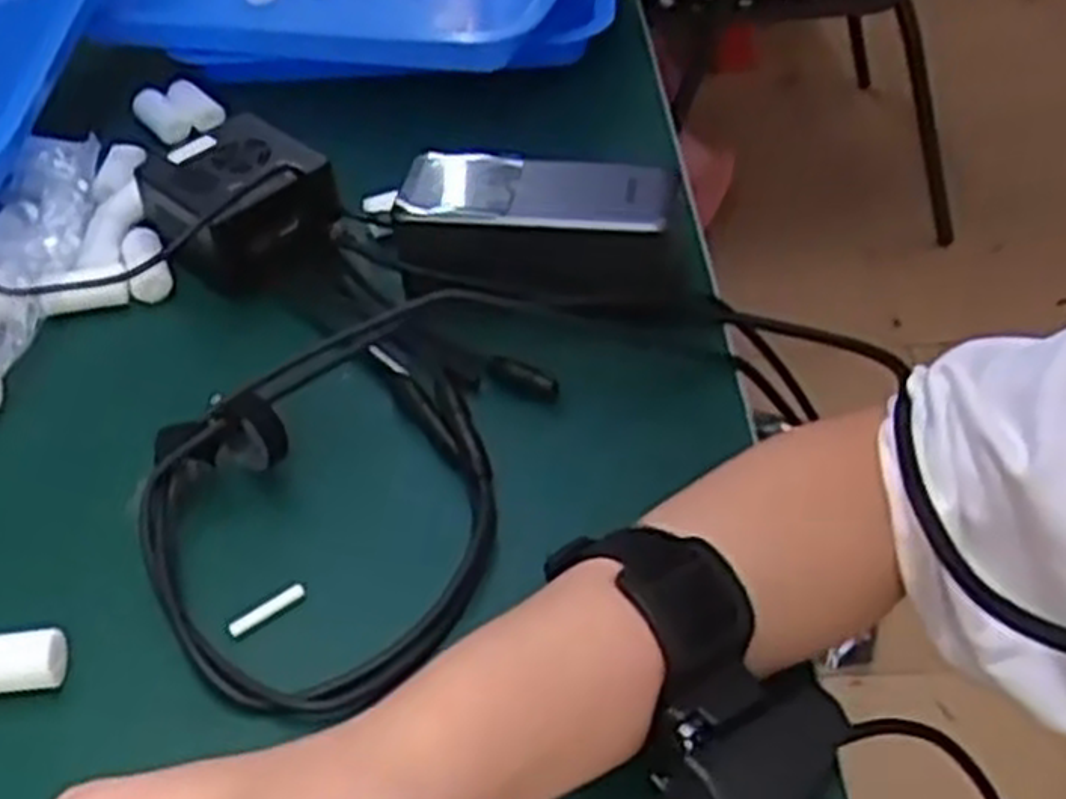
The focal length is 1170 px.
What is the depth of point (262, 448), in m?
0.454
